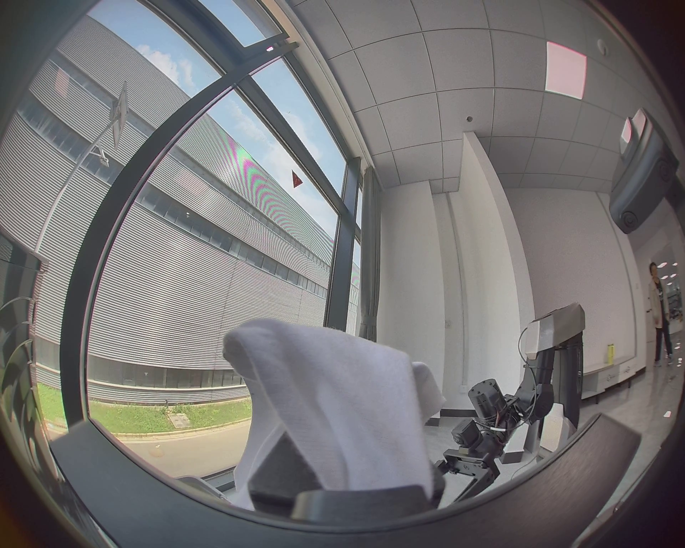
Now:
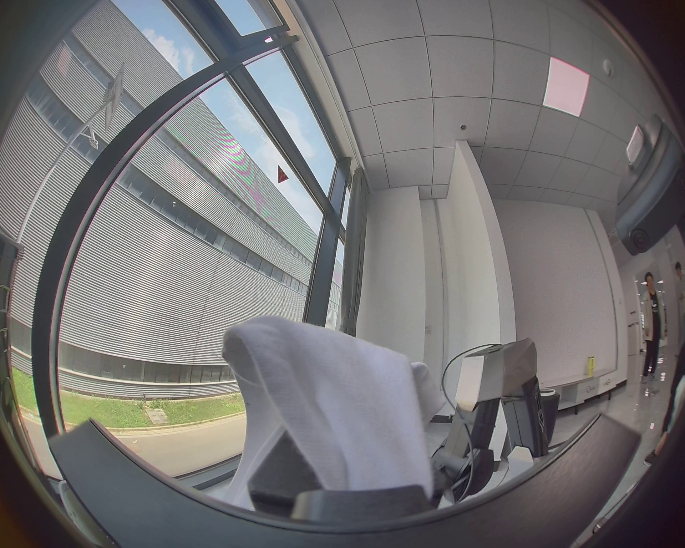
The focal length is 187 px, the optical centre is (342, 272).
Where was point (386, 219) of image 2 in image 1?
[400, 216]
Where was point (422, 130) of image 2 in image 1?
[429, 125]
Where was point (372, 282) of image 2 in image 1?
[390, 280]
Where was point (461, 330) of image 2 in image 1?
[480, 323]
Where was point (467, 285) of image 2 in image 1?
[484, 277]
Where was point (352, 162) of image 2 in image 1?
[362, 162]
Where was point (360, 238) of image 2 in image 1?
[375, 237]
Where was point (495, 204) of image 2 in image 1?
[507, 194]
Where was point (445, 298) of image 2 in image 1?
[464, 291]
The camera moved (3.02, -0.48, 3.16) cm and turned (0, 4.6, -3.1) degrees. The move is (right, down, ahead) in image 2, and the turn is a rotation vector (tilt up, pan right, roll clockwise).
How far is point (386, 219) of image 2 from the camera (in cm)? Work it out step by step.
Same point in image 1: (400, 216)
Lens distortion: small
Without the rotation = (400, 216) rotated by (0, -4.6, 3.1) degrees = (387, 220)
Shift in x = 387 - 386 = 1 px, too small to triangulate
Depth by eye ~ 234.0 cm
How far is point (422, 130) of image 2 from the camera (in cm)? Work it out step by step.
Same point in image 1: (429, 125)
Lens distortion: too large to triangulate
Depth by eye ~ 168.7 cm
